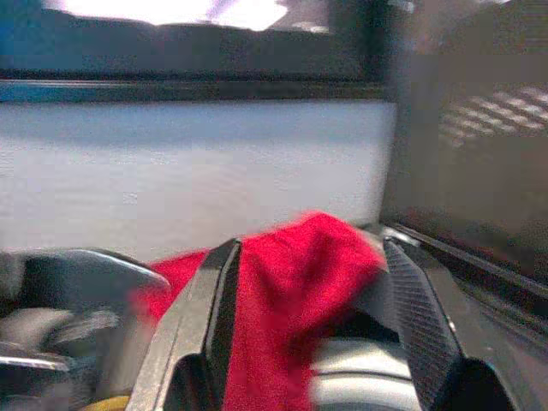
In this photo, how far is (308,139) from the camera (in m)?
0.535

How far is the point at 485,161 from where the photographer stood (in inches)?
11.63

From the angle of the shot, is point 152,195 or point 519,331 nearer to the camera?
point 519,331

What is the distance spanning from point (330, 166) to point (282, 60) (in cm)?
18.0

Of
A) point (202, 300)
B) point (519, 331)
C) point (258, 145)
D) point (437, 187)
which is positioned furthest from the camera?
point (258, 145)

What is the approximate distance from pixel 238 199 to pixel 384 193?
215mm

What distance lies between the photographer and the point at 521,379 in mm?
62

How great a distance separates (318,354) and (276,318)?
0.242ft

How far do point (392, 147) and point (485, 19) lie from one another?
136 mm

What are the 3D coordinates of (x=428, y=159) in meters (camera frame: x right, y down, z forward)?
(0.152, -0.041, 0.341)

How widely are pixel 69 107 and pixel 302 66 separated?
0.325 m

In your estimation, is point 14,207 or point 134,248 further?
point 134,248

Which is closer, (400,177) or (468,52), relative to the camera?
(468,52)

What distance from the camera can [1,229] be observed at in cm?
38.0

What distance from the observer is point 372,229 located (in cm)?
38.8

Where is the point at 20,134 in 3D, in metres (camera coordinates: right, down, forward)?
(-0.268, -0.070, 0.364)

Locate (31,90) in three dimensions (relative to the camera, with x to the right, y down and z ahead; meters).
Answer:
(-0.250, -0.115, 0.356)

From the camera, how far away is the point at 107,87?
0.390 m

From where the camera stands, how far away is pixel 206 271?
8.7 cm

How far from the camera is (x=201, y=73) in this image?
1.523 feet

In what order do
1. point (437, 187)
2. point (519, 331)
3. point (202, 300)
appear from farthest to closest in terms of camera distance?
point (437, 187) > point (519, 331) > point (202, 300)

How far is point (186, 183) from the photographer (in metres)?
0.469

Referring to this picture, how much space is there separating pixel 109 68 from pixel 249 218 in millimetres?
270
